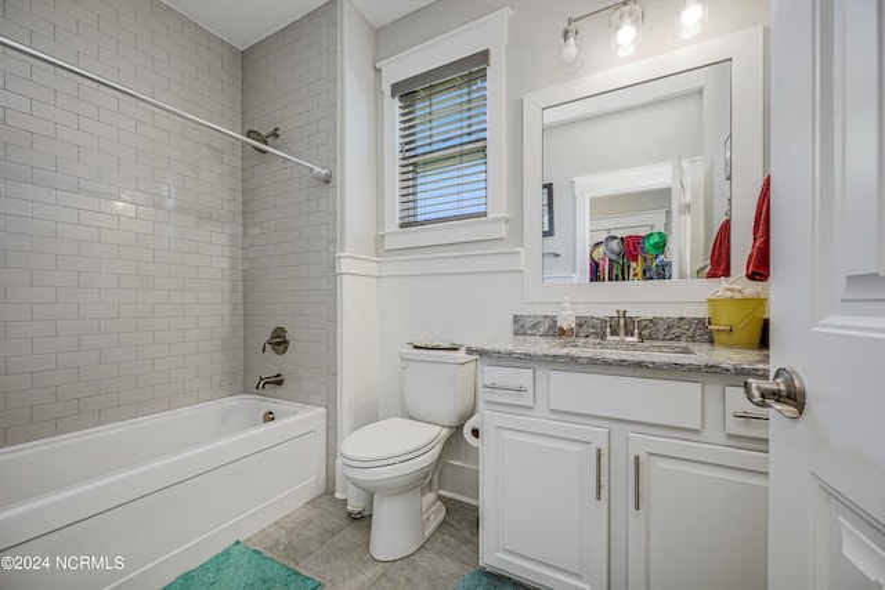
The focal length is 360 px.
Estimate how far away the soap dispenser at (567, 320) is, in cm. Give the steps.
Opposite edges: (566, 297), (566, 338)
Actual span ≈ 18.5 cm
Apparent span = 338 - 297 = 41 px
Depth = focal length * actual span / apparent span = 360 * 18.5 / 41 = 162.4 cm
